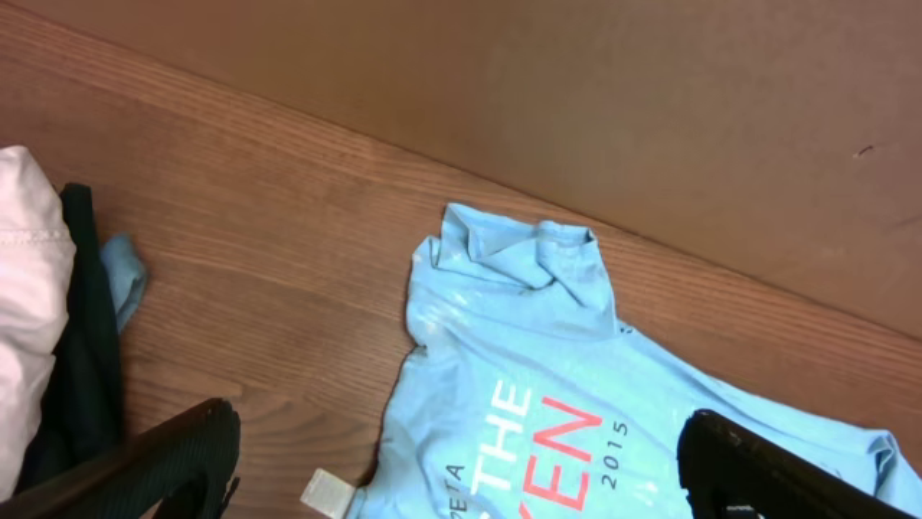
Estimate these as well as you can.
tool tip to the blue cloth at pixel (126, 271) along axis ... 23 cm
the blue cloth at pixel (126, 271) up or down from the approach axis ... Down
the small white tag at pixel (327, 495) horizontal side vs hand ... Left
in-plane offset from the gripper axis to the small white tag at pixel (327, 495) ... 11 cm to the left, 25 cm down
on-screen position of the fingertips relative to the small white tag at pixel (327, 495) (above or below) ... Above
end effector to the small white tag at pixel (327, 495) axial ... 17 cm
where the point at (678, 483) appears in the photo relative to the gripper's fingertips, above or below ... Below
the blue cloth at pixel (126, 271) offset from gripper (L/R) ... 24 cm to the left
